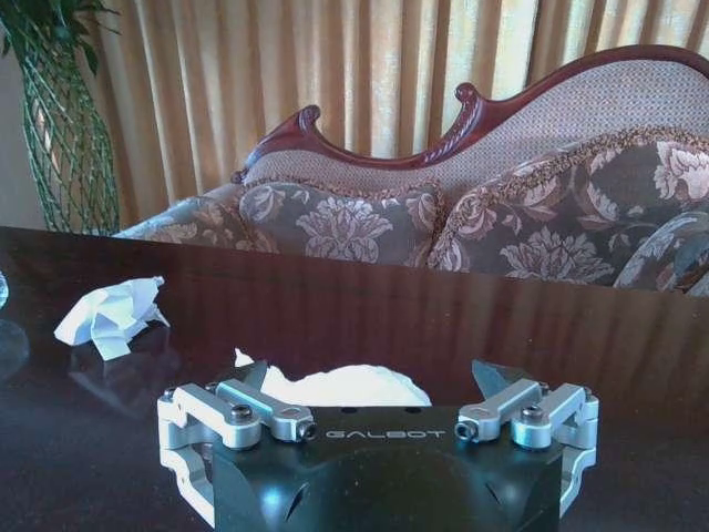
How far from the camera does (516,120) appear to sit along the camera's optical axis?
1445mm

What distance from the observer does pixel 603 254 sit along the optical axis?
122.2cm

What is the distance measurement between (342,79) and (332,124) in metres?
0.215

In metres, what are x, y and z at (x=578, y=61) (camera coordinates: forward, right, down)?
(1.373, 0.731, -0.660)

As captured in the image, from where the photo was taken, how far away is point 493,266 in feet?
4.207

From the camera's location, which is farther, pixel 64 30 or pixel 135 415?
pixel 64 30

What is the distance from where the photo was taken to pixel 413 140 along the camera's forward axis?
209.0 centimetres

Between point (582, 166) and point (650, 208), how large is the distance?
0.211 m

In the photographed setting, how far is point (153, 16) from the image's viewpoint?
214.6 centimetres

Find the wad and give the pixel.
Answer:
[338,384]

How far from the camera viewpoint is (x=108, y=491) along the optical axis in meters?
0.227

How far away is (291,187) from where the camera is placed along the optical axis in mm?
1476

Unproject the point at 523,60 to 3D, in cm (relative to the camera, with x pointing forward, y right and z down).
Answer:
(178.3, 71.9, -86.1)

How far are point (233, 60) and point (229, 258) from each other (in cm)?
198.1

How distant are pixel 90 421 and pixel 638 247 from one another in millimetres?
1344

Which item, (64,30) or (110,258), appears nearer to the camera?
(110,258)

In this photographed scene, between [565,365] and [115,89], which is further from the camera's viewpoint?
[115,89]

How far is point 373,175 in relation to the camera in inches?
62.41
